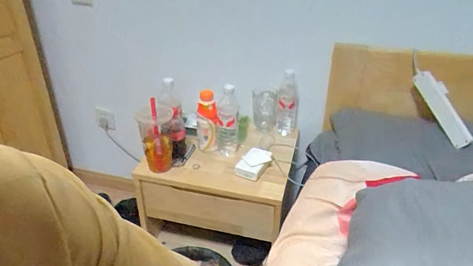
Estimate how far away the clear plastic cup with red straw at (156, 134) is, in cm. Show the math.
Endpoints: (154, 97), (153, 172)
Physical size ≈ 21.2 cm
Apparent size = √((154 − 153)² + (172 − 97)²) = 75 px
Focal length ≈ 350 px
Depth = focal length × physical size ÷ apparent size = 350 × 21.2 ÷ 75 = 98.9 cm
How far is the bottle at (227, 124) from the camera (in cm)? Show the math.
Endpoints: (227, 84), (227, 156)
Physical size ≈ 21.8 cm
Apparent size = 156 − 84 = 72 px
Depth = focal length × physical size ÷ apparent size = 350 × 21.8 ÷ 72 = 106.0 cm
